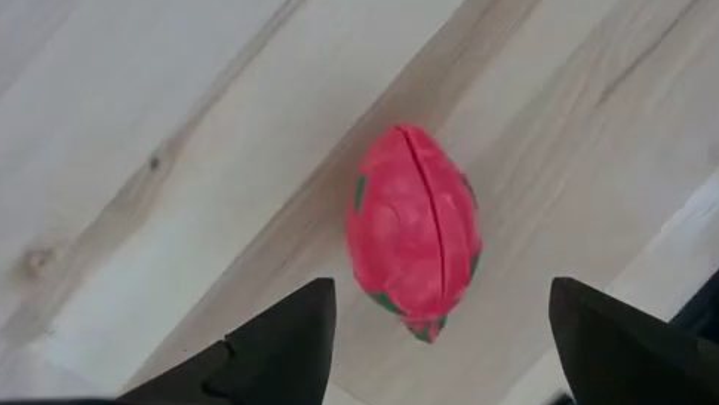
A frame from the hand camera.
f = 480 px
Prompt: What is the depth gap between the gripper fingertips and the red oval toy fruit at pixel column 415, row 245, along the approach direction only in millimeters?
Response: Around 37 millimeters

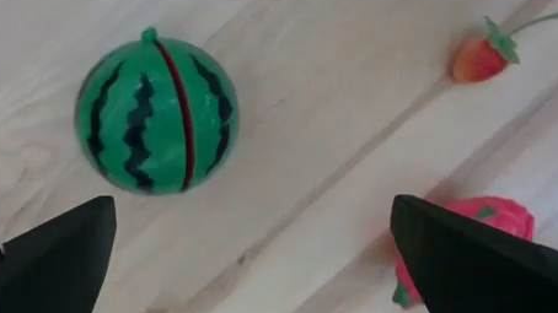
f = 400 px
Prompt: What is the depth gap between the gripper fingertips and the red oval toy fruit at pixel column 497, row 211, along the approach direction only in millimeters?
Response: Around 71 millimeters

